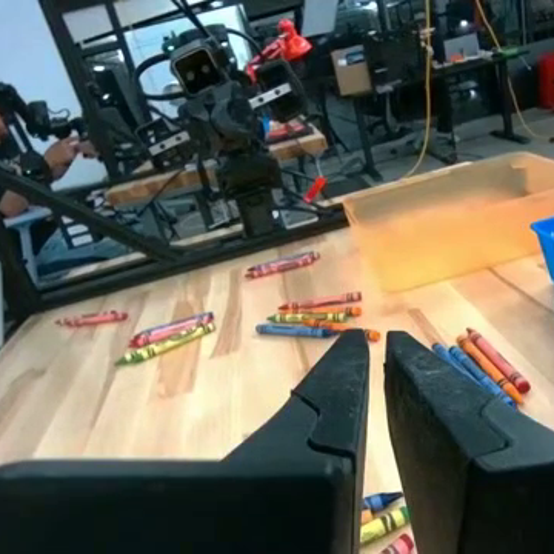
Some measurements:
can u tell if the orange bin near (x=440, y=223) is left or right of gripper right
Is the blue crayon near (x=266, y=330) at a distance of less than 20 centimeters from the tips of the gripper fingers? nope
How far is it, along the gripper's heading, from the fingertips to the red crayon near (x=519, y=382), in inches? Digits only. 7.8
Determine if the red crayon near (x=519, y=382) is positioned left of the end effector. nope
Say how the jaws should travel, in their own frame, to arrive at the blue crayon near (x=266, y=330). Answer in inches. left 3.3 / down 6.9 / forward 14.1
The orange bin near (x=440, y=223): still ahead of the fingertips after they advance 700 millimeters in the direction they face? nope
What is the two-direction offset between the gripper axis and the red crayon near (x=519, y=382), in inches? right 4.4 / down 5.3
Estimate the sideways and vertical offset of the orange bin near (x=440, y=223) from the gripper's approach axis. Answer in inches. right 3.5 / down 2.8
